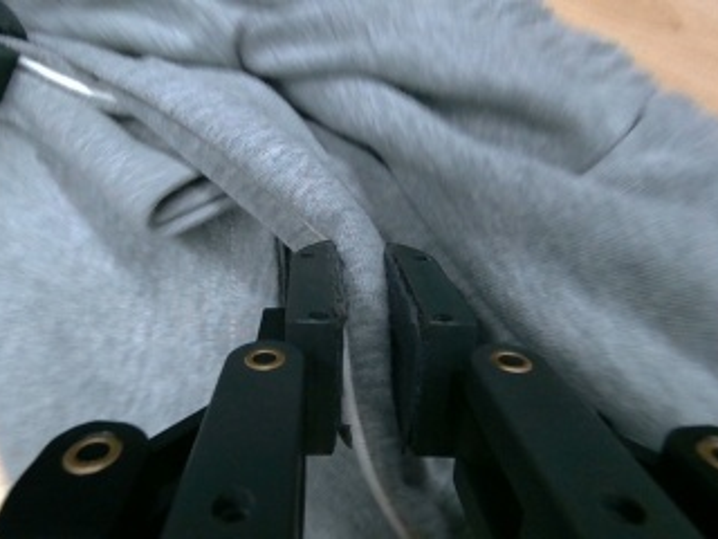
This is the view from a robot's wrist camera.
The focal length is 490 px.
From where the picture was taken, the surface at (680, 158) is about 0.15 m away.
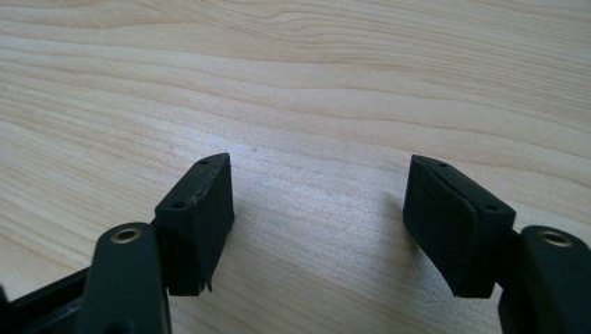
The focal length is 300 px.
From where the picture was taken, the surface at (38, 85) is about 0.13 m away.
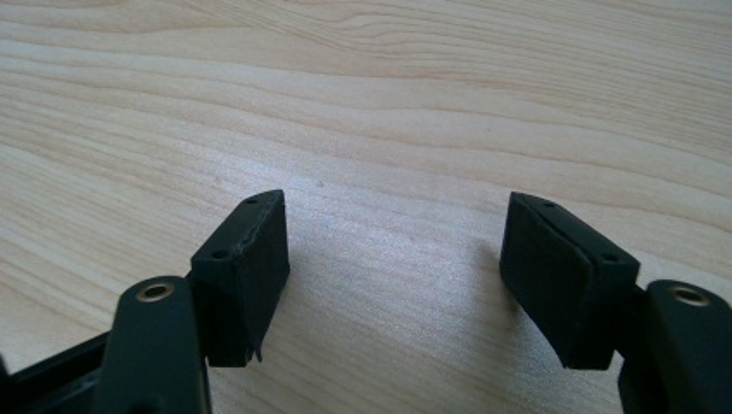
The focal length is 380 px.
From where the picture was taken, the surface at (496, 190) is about 0.12 m away.
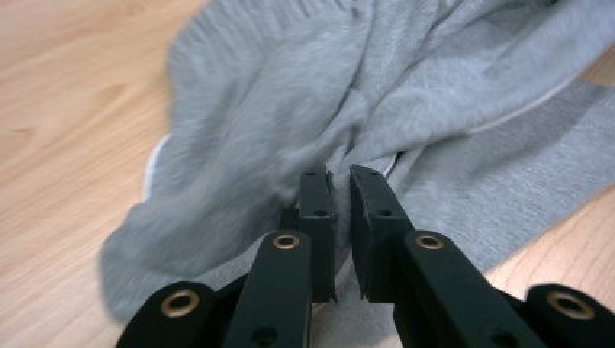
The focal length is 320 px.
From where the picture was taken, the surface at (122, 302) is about 0.11 m away.
